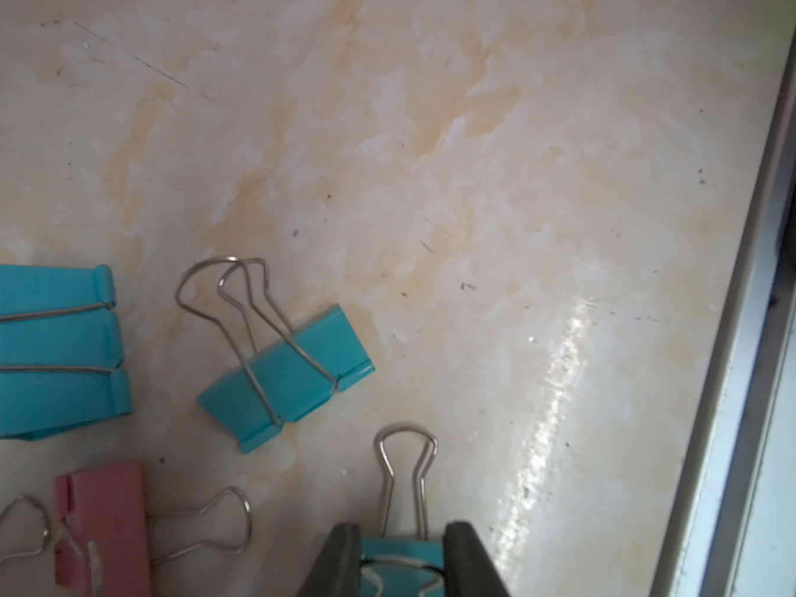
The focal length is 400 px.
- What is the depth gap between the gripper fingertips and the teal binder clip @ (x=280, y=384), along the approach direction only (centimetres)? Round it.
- 4 centimetres in the pointing direction.
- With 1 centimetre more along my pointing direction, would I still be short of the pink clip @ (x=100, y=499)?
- yes
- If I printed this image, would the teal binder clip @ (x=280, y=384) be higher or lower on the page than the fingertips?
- The teal binder clip @ (x=280, y=384) is higher in the image.
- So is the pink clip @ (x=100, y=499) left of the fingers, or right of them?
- It's left for the pink clip @ (x=100, y=499).
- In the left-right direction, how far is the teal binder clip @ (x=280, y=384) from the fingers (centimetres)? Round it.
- Looks like 4 centimetres left.
